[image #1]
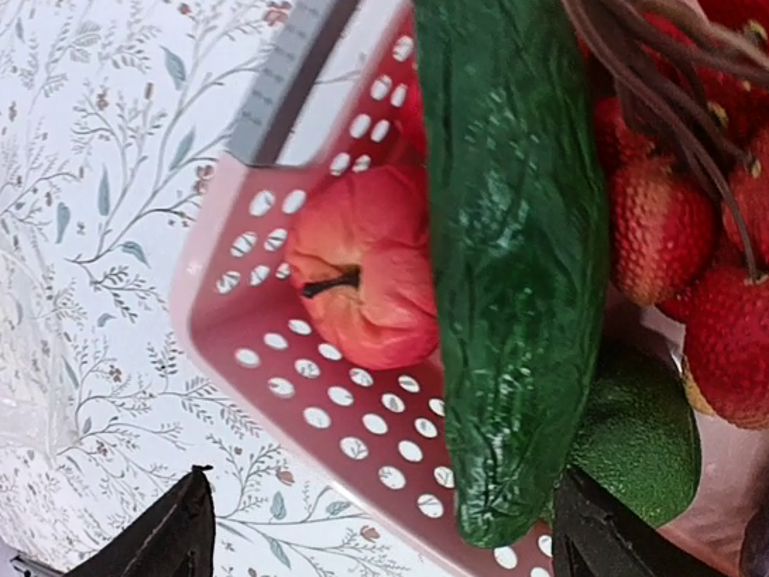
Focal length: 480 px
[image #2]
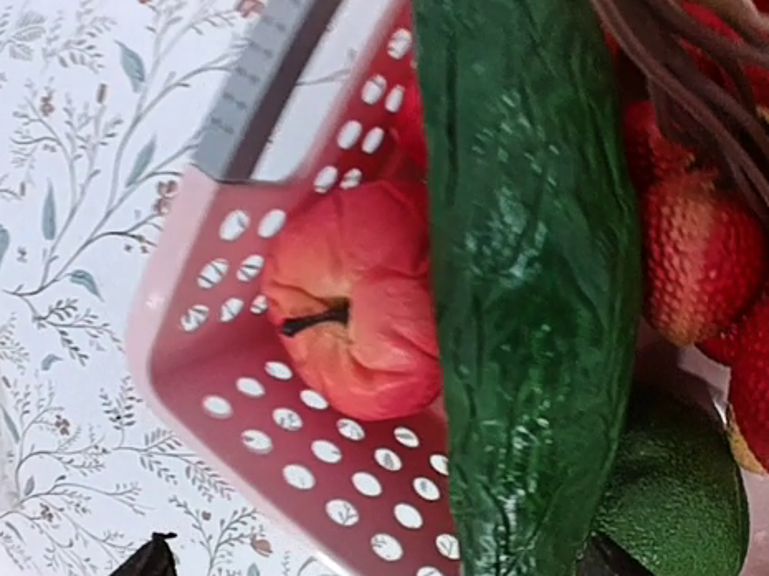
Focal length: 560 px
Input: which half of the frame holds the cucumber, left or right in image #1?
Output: right
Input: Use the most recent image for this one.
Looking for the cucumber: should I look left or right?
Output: right
